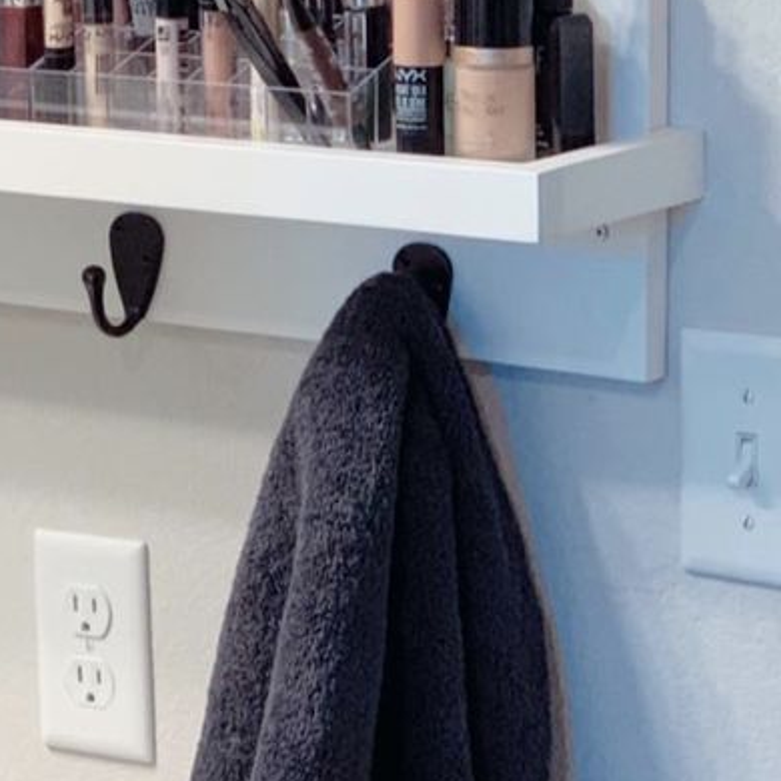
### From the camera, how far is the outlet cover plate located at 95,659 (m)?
2.34 meters.

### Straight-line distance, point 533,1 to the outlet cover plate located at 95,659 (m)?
It's about 0.48 meters.

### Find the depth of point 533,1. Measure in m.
Maybe 2.11 meters.

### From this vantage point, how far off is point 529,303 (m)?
The depth is 2.18 meters.

